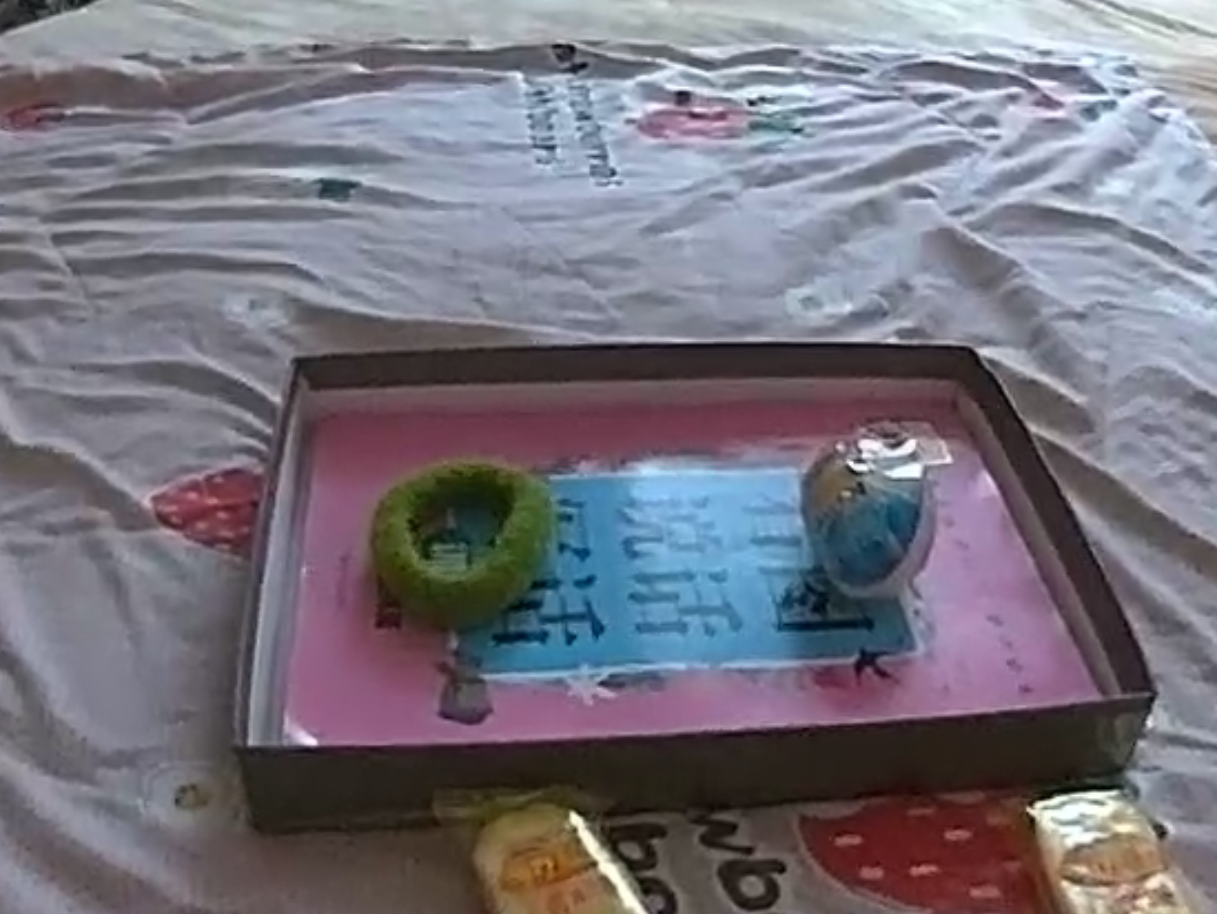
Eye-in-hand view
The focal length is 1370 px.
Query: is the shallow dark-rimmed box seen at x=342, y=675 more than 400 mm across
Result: No.
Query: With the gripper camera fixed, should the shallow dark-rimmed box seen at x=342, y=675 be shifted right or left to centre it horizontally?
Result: right
